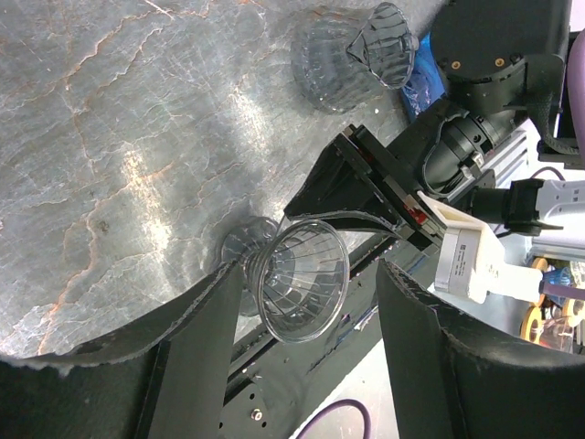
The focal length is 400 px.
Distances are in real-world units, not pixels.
Determine the distance from point x=99, y=217 to point x=201, y=163. Answer: The estimated distance from point x=201, y=163 to point x=99, y=217 is 9.4 centimetres.
How far does point x=364, y=413 lie from the point of view of this shot? Answer: The distance between the lens and point x=364, y=413 is 53.6 centimetres.
Range to point x=69, y=127? Answer: Point x=69, y=127 lies at roughly 28.2 centimetres from the camera.
Please determine how far apart point x=69, y=127 and point x=263, y=350 are. Answer: The straight-line distance between point x=69, y=127 and point x=263, y=350 is 27.4 centimetres.
checking depth order, point x=99, y=217 or point x=263, y=350 nearer the camera? Answer: The nearer to the camera, of point x=99, y=217 and point x=263, y=350, is point x=99, y=217.
Need depth of point x=201, y=163 from the camera. Answer: By my estimate, point x=201, y=163 is 35.0 centimetres from the camera.
Tell me how far into the scene point x=73, y=287 sits, measured from the camera. Answer: The distance from the camera to point x=73, y=287 is 29.3 centimetres.
